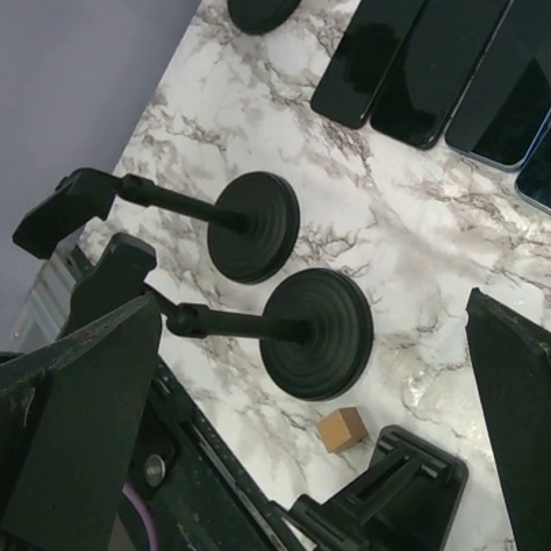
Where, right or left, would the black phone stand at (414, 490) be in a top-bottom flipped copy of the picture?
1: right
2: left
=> 1
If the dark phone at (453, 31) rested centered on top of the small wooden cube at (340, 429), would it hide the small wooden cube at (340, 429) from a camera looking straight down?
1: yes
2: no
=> 1
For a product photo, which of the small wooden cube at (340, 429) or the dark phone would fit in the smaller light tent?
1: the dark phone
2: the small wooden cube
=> 2
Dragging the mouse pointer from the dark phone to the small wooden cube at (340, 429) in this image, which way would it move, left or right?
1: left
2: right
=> 1
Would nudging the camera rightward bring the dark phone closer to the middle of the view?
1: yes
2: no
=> 1
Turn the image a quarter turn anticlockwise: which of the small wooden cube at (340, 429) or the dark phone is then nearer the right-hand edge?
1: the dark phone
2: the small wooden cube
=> 2
